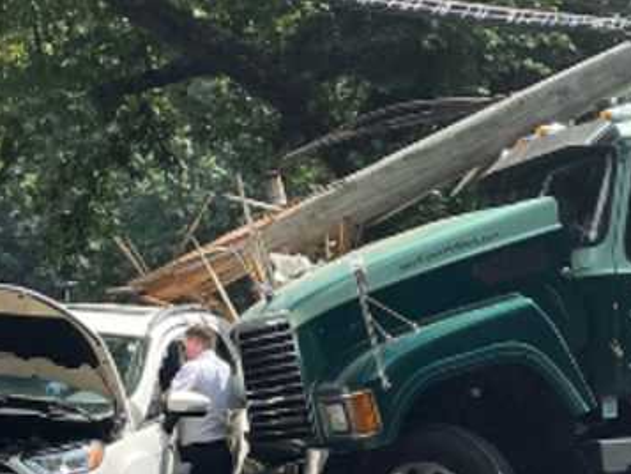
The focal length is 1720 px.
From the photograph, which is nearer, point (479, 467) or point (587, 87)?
point (479, 467)

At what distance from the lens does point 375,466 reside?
11.0 meters

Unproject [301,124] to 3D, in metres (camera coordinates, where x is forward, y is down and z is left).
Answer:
(20.85, -1.35, 0.17)

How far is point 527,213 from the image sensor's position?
37.7 feet

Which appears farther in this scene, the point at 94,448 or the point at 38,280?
the point at 38,280

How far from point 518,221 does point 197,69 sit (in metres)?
10.6

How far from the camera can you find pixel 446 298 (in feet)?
36.9

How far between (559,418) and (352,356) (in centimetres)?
149

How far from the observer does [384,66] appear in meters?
19.1

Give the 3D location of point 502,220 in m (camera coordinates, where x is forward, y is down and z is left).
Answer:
(11.43, -0.11, -1.24)

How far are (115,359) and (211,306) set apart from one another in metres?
2.27

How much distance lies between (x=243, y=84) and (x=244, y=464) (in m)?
9.60

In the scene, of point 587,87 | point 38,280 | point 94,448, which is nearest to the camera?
point 94,448

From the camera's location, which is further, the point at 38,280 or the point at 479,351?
the point at 38,280

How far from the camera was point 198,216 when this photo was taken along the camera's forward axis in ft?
42.4

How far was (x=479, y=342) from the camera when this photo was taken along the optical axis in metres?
10.9

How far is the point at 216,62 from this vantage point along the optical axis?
20800 mm

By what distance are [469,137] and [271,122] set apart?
9.65 m

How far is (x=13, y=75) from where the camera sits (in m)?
22.5

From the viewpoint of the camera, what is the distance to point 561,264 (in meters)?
11.4

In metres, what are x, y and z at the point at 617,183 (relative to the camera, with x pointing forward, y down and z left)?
(11.50, -0.36, -2.02)

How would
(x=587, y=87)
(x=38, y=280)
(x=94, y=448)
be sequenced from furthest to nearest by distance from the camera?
(x=38, y=280) > (x=587, y=87) > (x=94, y=448)

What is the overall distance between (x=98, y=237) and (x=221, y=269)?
35.3ft
